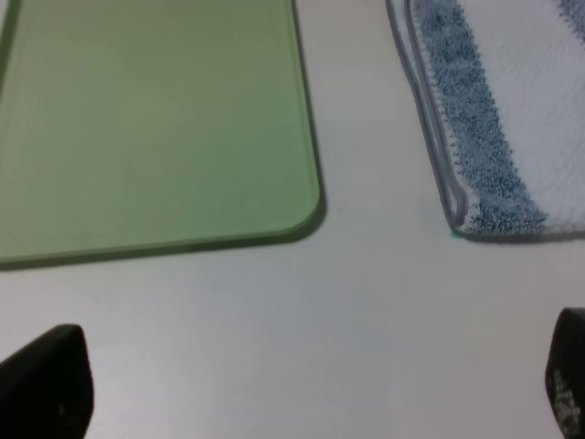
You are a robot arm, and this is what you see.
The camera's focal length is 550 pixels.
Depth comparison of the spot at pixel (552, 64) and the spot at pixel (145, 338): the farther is the spot at pixel (552, 64).
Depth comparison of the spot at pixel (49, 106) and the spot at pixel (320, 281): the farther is the spot at pixel (49, 106).
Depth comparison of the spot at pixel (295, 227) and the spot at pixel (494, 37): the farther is the spot at pixel (494, 37).
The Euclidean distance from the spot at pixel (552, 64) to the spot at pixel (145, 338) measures 36.9 cm.
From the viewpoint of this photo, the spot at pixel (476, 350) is 35.6 cm away.
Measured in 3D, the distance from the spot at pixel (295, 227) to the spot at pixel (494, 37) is 24.5 cm.
